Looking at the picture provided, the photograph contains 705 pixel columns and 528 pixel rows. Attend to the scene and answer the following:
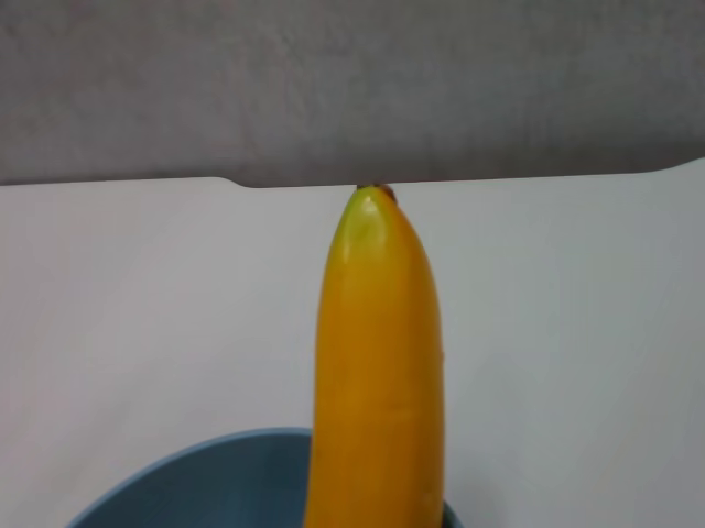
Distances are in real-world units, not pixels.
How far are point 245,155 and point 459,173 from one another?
0.628 ft

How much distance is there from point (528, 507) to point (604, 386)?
7.5 cm

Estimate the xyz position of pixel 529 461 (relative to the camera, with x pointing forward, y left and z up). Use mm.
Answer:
(284, -72, -83)

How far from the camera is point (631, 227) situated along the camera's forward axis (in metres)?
0.409

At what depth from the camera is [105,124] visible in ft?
2.020

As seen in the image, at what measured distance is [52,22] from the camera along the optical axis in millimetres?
562

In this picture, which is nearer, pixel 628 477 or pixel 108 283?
pixel 628 477

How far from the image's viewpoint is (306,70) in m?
0.522

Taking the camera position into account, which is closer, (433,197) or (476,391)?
(476,391)

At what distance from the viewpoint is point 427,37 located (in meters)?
0.479

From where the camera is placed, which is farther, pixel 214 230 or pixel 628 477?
pixel 214 230

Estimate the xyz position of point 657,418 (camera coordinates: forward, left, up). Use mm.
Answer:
(290, -128, -66)

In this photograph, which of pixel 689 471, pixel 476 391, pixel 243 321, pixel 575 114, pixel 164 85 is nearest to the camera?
pixel 689 471

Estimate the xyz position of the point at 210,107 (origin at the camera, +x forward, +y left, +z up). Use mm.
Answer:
(570, 127, 135)

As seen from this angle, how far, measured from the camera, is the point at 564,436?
0.292m

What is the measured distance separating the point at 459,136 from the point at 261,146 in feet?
0.573

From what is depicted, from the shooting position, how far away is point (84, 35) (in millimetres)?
561

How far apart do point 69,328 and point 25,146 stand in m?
0.300

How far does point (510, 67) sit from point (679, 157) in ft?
0.452

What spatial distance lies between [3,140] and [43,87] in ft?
0.309

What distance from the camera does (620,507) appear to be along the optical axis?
259 mm

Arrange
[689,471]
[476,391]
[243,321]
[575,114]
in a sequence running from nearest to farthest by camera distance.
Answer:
[689,471] < [476,391] < [243,321] < [575,114]

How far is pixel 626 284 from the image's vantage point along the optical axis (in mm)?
366
